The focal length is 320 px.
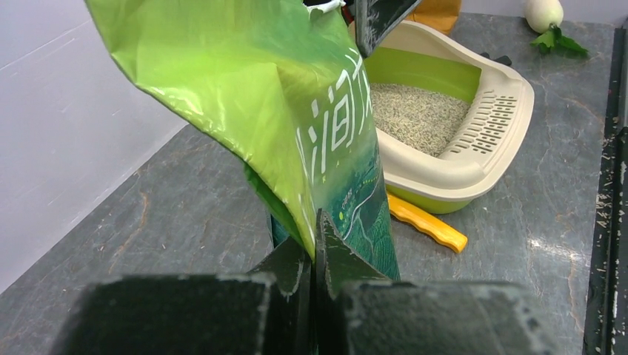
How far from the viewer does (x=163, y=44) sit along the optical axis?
7.0 cm

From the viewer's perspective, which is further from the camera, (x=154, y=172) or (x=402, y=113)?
(x=154, y=172)

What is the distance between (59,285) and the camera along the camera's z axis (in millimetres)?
470

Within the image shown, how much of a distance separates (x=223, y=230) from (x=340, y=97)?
403 millimetres

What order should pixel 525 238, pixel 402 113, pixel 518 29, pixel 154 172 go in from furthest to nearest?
pixel 518 29, pixel 154 172, pixel 402 113, pixel 525 238

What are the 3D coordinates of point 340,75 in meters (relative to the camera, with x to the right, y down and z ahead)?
(0.009, -0.043, 0.133)

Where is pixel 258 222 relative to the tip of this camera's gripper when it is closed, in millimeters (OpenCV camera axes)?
(-90, 49, 336)

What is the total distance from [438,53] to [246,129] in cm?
53.2

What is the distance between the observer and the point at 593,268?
37.4cm

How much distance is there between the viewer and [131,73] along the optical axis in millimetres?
64

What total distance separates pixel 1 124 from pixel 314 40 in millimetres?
530

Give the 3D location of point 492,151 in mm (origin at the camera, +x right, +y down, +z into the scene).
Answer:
(211, -33, 386)

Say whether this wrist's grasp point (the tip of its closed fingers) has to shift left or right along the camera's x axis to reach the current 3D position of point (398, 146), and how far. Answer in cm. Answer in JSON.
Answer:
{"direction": "right", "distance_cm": 9.8}

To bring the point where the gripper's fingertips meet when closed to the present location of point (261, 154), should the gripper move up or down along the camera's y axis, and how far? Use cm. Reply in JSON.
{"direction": "up", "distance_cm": 2.4}

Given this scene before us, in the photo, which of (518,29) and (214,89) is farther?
(518,29)

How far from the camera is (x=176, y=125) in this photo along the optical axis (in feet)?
2.174

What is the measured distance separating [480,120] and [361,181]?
32.7cm

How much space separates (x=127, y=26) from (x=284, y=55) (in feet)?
0.162

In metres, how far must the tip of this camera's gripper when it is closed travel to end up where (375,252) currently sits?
0.075

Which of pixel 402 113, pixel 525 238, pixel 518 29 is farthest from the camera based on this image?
pixel 518 29

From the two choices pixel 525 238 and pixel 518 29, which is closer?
pixel 525 238

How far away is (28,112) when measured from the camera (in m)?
0.455

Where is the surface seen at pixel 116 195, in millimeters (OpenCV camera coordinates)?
(-363, 31, 570)

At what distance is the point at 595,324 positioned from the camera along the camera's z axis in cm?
33.9

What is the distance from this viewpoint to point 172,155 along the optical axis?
614 millimetres

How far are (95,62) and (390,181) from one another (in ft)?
1.634

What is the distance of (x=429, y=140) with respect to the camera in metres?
0.502
